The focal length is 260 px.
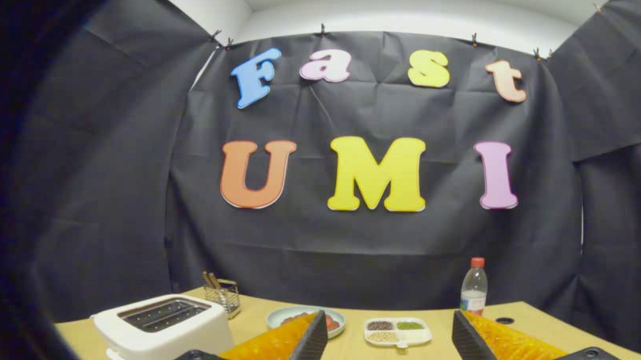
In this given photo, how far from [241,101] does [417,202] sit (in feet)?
2.985

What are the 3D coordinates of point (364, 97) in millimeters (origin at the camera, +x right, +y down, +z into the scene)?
(163, -390, 998)

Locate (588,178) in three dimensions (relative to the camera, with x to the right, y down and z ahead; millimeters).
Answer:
(1042, -48, 597)

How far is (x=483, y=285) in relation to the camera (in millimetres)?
441

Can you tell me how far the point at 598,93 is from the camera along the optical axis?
49.2 centimetres

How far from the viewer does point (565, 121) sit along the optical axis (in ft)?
2.361

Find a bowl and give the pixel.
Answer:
(294,318)

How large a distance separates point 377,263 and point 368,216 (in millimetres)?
193

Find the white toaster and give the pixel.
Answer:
[160,332]

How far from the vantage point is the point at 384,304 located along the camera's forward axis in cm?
78.4

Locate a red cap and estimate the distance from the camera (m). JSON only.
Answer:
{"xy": [477, 263], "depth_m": 0.468}

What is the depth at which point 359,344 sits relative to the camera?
0.457 metres

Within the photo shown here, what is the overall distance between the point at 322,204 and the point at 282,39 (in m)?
1.020

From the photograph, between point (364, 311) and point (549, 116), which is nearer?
point (364, 311)

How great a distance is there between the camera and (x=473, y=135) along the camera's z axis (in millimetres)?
863

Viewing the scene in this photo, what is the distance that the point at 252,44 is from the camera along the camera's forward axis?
116.8 cm

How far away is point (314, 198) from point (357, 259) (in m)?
0.296

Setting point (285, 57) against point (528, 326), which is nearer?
point (528, 326)

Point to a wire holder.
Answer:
(223, 295)

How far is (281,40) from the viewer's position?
3.791 feet

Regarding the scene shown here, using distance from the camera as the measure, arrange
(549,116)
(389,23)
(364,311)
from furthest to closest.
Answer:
(389,23) → (549,116) → (364,311)
